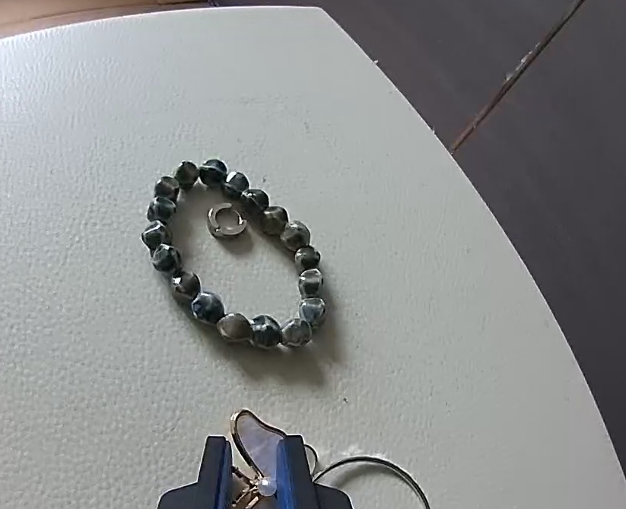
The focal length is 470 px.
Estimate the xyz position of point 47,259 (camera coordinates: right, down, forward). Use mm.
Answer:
(-82, -1, 130)

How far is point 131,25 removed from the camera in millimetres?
205

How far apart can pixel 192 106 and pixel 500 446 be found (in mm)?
182

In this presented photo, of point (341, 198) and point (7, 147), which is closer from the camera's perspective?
point (7, 147)

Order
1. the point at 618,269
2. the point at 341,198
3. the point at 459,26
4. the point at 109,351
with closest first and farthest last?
the point at 109,351
the point at 341,198
the point at 618,269
the point at 459,26

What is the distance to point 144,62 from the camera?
0.192 metres

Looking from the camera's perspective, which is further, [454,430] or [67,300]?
[454,430]

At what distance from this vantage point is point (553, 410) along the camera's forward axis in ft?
0.566

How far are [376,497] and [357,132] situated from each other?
15.5 cm

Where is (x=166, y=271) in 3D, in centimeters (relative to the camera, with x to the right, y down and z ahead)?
(-4.4, 0.5, 13.7)

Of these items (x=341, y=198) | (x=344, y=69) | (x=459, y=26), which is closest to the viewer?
(x=341, y=198)

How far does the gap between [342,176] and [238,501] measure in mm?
133

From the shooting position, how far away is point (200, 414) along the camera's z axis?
0.408 feet

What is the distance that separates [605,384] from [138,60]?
604mm

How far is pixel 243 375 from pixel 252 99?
0.125m

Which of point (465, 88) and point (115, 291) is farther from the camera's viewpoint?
point (465, 88)

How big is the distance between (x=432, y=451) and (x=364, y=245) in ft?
0.260

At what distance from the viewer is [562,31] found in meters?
0.455

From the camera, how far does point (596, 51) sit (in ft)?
1.407

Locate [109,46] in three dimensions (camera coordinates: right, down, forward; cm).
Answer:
(-9.1, -10.2, 19.1)

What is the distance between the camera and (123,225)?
146mm

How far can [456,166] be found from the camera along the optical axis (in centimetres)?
22.7

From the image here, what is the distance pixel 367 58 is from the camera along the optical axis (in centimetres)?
25.4
